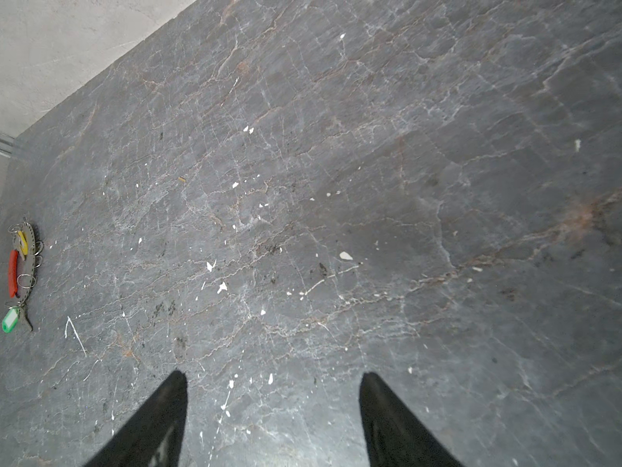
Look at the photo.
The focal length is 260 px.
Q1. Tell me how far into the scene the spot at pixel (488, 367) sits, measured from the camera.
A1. It's 6.1 in away.

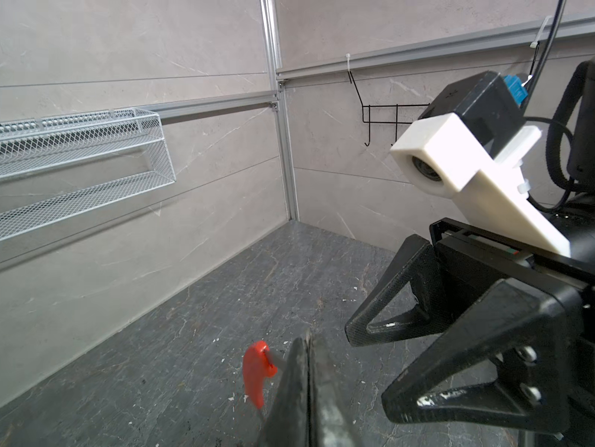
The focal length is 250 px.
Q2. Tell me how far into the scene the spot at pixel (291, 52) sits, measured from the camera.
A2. It's 29.7 in away.

